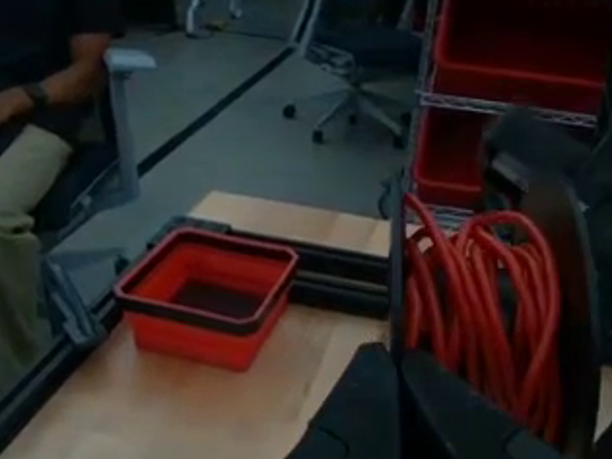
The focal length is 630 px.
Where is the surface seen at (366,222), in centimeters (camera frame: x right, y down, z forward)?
(6.7, -0.7, 69.0)

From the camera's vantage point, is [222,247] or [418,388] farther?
[222,247]

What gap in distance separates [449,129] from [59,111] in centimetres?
103.6

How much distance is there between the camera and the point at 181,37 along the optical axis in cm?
476.4

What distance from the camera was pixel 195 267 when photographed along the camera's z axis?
55.4cm

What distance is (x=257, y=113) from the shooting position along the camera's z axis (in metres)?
3.387

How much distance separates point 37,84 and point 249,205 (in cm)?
96.7

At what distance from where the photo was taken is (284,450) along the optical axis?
1.343 feet

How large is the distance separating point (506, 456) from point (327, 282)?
492 mm

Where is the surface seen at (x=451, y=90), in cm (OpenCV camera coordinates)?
(40.2, -38.0, 172.8)

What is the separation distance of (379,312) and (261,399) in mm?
138

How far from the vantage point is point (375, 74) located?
3.021m

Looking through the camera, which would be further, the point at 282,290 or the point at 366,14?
the point at 366,14

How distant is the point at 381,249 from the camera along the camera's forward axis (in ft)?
2.086

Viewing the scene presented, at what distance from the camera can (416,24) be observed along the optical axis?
3175 millimetres

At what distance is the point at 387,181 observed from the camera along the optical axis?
8.897 feet

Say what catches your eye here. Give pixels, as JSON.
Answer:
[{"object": "coil", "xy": [476, 310]}]
